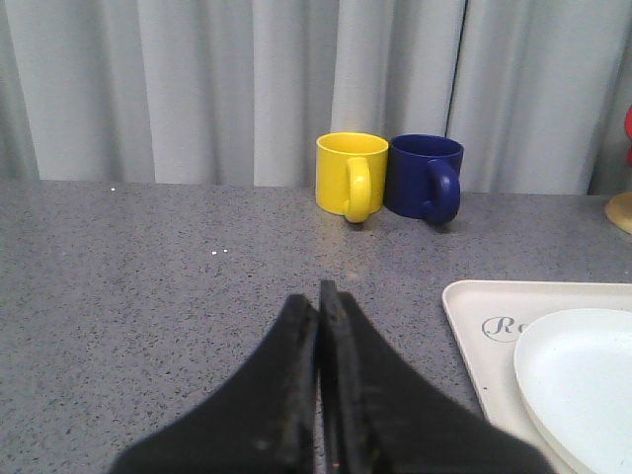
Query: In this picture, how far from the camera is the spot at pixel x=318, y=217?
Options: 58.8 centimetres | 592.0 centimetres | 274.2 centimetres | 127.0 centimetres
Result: 58.8 centimetres
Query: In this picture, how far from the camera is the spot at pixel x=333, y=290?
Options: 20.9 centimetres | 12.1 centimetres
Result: 12.1 centimetres
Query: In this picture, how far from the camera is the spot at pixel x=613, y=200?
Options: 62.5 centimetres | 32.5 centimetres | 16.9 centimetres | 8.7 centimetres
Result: 62.5 centimetres
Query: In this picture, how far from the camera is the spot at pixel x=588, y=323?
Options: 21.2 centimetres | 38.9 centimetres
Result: 38.9 centimetres
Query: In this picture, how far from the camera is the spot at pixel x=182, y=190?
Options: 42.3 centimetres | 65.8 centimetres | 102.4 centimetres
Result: 65.8 centimetres
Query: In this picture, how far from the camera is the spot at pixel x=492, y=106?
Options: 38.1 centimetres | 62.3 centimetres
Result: 62.3 centimetres
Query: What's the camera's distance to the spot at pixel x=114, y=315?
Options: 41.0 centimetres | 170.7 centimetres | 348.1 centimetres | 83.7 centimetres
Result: 41.0 centimetres
